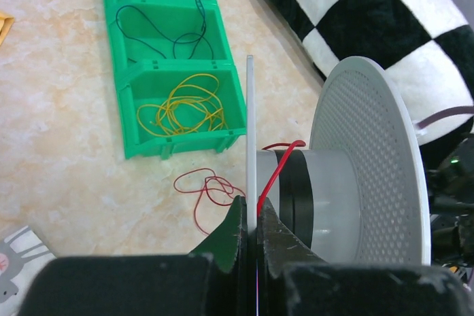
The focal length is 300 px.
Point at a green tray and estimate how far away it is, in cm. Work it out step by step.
Pixel: (149, 74)
Endpoints: (114, 81), (234, 65)
Apparent size = sqrt((234 - 114)^2 + (81 - 65)^2) = 121 px
True size ≈ 18.2 cm
Depth = focal length * true size / apparent size = 300 * 18.2 / 121 = 45.1 cm
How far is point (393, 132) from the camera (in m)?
0.128
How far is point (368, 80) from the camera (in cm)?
15.0
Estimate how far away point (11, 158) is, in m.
0.387
